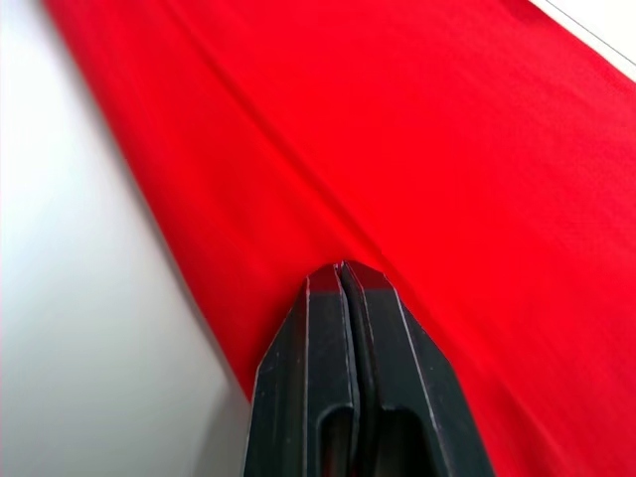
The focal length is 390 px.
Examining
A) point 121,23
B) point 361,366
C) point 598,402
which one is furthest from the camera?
point 121,23

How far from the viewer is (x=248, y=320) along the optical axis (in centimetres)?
9.0

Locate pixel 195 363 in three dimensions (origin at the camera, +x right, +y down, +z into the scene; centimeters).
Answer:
(-2.9, 2.9, 9.0)

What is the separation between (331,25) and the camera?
0.151 m

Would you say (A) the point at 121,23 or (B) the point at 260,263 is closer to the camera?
(B) the point at 260,263

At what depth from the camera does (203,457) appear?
82mm

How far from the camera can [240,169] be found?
0.355 feet

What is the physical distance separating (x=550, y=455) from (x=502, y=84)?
5.23 inches

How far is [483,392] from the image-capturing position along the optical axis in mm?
87

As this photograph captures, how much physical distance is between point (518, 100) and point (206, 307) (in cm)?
14.0

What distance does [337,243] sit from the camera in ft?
0.335

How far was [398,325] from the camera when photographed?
67 millimetres

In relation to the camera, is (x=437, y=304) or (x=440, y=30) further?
(x=440, y=30)

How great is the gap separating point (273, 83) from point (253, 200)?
48 mm

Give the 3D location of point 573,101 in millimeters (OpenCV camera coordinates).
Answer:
(107, -56, 161)

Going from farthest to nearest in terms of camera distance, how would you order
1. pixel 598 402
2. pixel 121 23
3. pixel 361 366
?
pixel 121 23 > pixel 598 402 > pixel 361 366

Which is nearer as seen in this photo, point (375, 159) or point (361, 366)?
point (361, 366)

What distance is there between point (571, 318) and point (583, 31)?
0.701 ft

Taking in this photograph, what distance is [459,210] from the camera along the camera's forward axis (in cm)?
11.5

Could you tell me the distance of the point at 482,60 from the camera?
162 mm

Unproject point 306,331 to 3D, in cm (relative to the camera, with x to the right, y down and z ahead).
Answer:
(-0.2, 1.6, 6.5)

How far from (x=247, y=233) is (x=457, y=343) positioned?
5.8 centimetres

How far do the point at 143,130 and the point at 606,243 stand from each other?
0.471 feet
